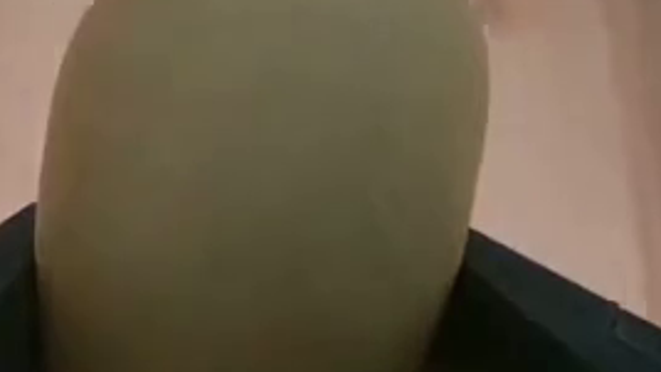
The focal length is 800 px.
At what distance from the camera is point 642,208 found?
28.5 centimetres

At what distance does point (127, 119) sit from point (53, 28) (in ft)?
0.824

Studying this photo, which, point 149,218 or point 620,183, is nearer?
point 149,218

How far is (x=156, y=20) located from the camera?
0.076 metres

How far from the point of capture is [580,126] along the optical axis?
0.293m

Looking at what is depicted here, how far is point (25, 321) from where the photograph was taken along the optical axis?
8.0 centimetres

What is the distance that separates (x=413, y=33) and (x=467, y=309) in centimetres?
3.0

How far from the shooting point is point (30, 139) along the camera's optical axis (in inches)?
11.45

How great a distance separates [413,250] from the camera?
8.2 cm

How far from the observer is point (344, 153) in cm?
7.7

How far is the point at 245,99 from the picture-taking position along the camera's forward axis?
7.5 cm

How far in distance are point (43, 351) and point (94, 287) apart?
15 mm

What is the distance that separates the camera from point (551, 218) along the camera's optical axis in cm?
28.4

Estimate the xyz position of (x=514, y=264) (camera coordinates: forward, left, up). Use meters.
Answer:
(0.093, -0.019, -0.008)

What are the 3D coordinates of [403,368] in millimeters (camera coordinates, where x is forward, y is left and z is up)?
(88, -7, -18)

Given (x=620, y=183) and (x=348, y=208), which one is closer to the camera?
(x=348, y=208)

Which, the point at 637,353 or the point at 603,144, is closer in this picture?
the point at 637,353

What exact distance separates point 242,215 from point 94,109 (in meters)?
0.018

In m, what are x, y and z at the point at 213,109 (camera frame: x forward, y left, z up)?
(0.074, 0.011, 0.007)

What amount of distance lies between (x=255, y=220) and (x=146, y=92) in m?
0.016
